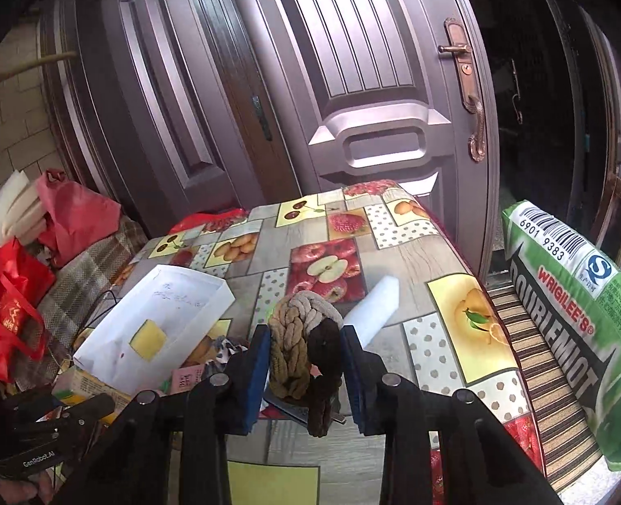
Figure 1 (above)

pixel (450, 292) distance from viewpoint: 11.5 in
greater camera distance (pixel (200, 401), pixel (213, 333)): Pixel (213, 333)
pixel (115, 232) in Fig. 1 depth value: 26.5 in
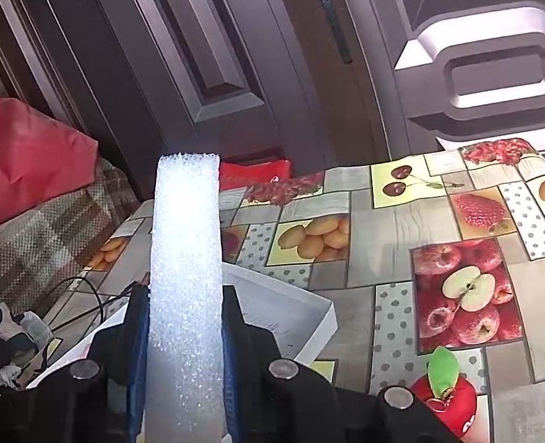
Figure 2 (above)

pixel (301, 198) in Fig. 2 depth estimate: 25.9 in
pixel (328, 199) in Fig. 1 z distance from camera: 24.6 in
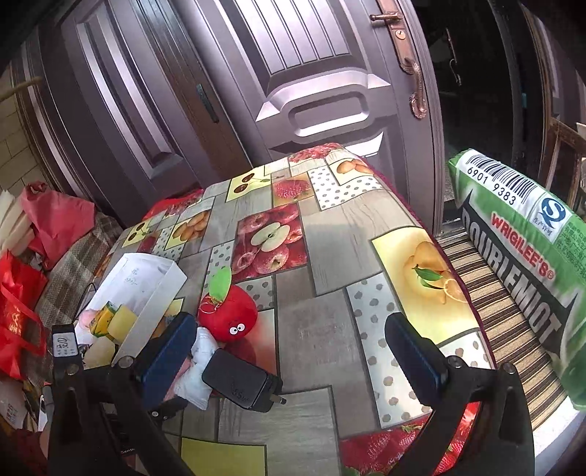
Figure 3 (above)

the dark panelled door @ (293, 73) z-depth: 23.7 in
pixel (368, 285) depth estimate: 9.4 in
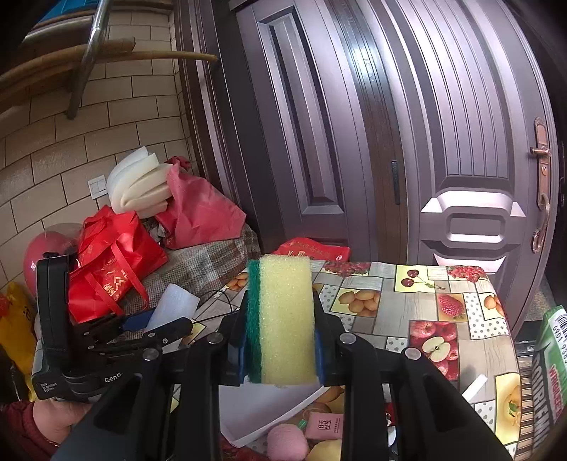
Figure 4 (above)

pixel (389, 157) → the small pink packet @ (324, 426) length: 28.0 in
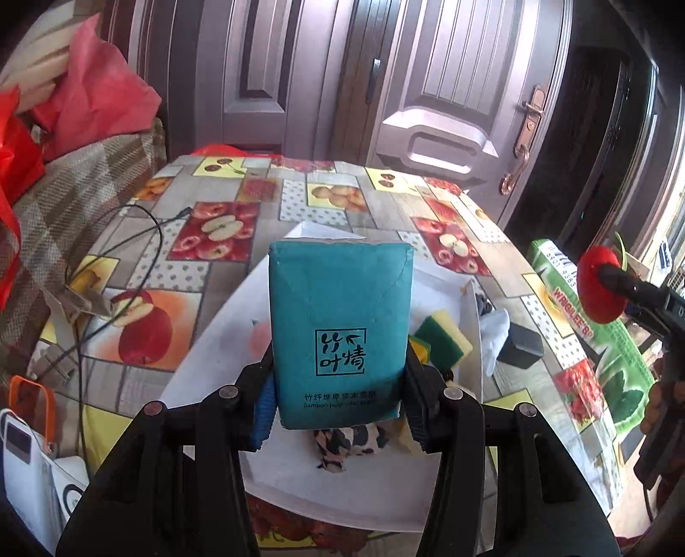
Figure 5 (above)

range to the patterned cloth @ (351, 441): 6.7 in
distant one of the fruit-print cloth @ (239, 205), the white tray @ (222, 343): The fruit-print cloth
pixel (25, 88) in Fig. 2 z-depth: 31.5 in
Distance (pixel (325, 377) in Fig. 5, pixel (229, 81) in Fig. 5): 36.9 in
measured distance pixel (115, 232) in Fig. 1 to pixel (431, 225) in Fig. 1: 36.1 in
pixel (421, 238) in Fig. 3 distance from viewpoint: 9.9 in
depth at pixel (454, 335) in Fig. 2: 14.0 in
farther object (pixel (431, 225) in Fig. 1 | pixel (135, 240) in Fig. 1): Pixel (135, 240) in Fig. 1
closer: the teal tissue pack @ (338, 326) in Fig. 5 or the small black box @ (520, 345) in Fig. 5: The teal tissue pack
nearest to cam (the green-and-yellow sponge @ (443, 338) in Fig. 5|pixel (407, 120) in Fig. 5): The green-and-yellow sponge @ (443, 338) in Fig. 5
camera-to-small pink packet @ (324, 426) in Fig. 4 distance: 9.3 in
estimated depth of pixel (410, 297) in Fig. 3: 8.0 in
